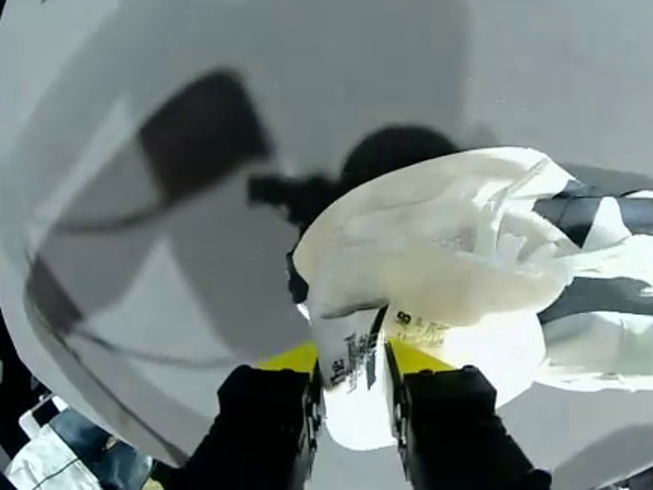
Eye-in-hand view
1. how much further back is the surface at x=168, y=298 compared to the surface at x=609, y=102
Use centimetres.
10.3 centimeters
2. Is the raised shoe tongue seen at x=352, y=375 nearer than 20 centimeters to the camera or not?
yes
3. What's the distance to the surface at x=520, y=124 from the camera position, in centimetres?
14.4 centimeters
4. Work out which of the surface at x=573, y=449 and the surface at x=399, y=40 is closer to the camera.
the surface at x=399, y=40
5. camera to the surface at x=135, y=319 distance pls
Use centimetres.
24.4 centimeters
